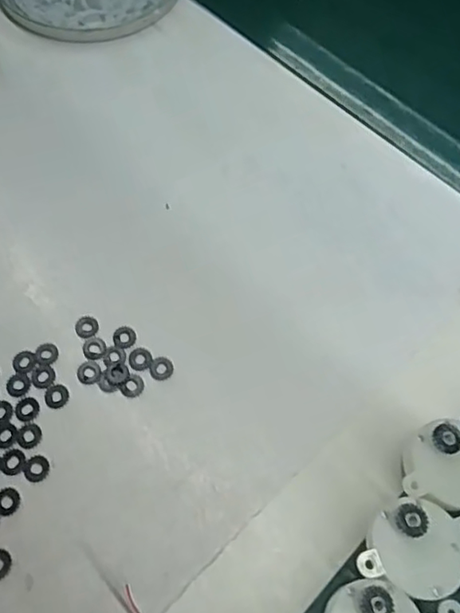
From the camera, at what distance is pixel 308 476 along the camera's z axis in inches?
10.24

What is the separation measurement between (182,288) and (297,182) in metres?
0.09

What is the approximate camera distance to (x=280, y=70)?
1.130 feet

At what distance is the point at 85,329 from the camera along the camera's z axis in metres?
0.27

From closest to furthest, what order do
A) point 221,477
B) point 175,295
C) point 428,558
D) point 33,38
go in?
point 428,558, point 221,477, point 175,295, point 33,38

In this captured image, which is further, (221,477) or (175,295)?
(175,295)

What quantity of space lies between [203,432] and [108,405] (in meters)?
0.04

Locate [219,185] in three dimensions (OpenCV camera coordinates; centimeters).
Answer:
(-0.6, -6.7, 31.6)

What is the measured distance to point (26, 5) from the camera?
354mm

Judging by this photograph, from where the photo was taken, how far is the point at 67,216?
0.993 ft

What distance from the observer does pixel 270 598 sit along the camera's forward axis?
0.798 feet

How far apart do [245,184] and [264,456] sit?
0.456 feet

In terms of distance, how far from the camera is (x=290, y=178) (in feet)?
1.04

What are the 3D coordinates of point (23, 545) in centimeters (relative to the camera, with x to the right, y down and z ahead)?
(-8.2, 9.3, 23.8)

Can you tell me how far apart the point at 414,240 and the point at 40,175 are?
20.3 cm

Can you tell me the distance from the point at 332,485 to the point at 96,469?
0.10 m

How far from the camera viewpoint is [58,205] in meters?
0.30

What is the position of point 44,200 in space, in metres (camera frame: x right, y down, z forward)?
(-0.101, -0.058, 0.307)

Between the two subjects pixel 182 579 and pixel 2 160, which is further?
pixel 2 160

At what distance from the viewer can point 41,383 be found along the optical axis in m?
0.26

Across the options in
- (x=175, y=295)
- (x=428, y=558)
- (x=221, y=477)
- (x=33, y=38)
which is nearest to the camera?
(x=428, y=558)

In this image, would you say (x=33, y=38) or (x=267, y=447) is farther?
(x=33, y=38)

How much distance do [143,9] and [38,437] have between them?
0.900 feet
